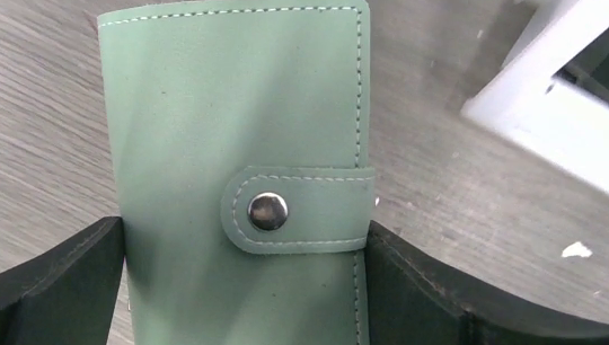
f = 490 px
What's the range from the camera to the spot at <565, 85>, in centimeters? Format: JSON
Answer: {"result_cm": 15.9}
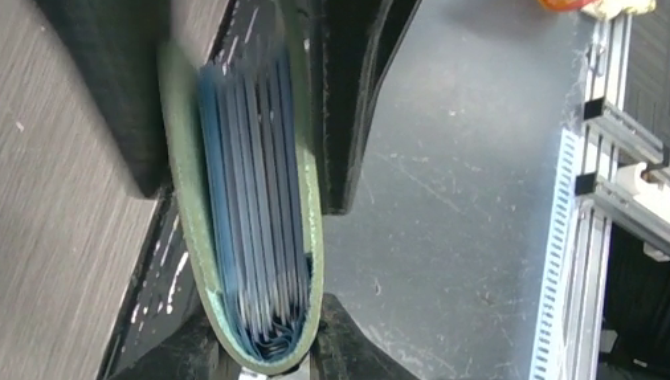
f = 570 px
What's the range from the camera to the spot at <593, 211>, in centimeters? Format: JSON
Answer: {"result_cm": 80.4}
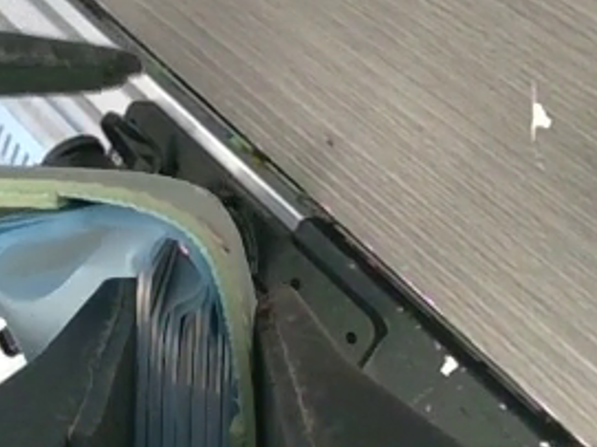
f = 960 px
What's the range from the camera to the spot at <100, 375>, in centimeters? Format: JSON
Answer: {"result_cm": 10.4}
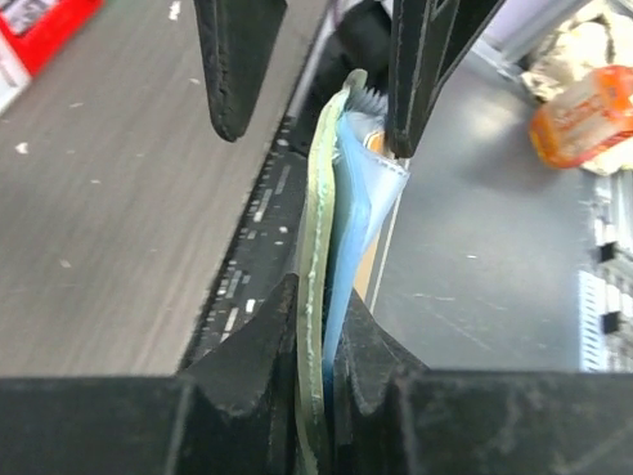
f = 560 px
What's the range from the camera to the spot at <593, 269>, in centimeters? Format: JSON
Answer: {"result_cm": 79.1}
